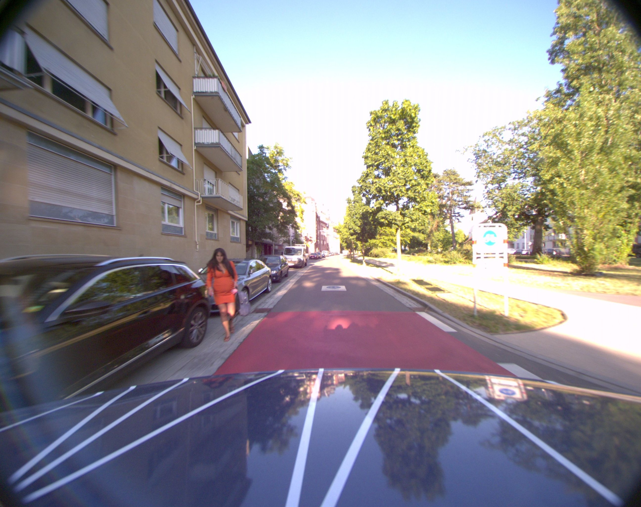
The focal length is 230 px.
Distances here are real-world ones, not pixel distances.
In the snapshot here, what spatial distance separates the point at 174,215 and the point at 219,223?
4250 millimetres

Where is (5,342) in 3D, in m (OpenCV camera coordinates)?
(-2.33, 0.64, 1.66)

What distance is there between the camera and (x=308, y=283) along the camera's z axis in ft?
38.9

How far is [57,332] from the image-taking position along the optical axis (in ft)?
6.17

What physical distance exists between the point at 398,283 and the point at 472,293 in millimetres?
3006

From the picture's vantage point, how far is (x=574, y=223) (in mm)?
10100

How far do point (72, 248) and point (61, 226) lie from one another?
64cm

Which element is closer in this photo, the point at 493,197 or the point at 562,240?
the point at 562,240

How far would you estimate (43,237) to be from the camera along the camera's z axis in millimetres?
5649

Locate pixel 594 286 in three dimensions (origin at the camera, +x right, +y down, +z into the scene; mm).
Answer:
(9846, 1082, 8129)

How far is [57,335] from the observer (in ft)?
6.15

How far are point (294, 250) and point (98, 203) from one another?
17.5 metres

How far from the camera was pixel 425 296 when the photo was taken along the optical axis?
8.06 m

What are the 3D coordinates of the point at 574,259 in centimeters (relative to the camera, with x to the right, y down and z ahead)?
(1167, 16, 1039)

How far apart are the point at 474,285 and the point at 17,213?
14.3m

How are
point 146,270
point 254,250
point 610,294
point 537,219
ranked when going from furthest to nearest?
point 537,219
point 254,250
point 610,294
point 146,270

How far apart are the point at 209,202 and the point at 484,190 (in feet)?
135

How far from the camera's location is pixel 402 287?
9772 millimetres

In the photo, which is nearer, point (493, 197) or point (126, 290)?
point (126, 290)

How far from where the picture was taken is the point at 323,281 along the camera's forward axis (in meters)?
12.5

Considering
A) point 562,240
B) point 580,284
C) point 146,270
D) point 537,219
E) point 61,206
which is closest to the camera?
point 146,270

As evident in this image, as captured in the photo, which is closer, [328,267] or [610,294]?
[610,294]

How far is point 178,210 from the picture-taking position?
1148 cm
